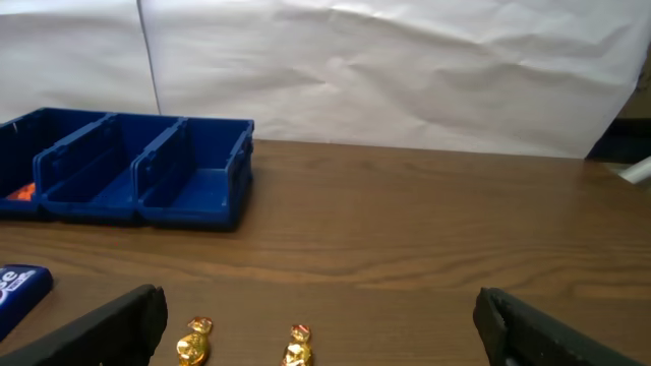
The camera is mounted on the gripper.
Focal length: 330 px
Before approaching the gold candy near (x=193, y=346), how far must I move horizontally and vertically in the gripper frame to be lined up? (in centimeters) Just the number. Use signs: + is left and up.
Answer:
[+9.7, -14.4]
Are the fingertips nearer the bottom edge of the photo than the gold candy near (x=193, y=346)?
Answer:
no
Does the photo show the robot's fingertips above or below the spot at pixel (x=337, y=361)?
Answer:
above
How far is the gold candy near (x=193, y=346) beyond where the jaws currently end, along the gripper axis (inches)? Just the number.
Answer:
3.3
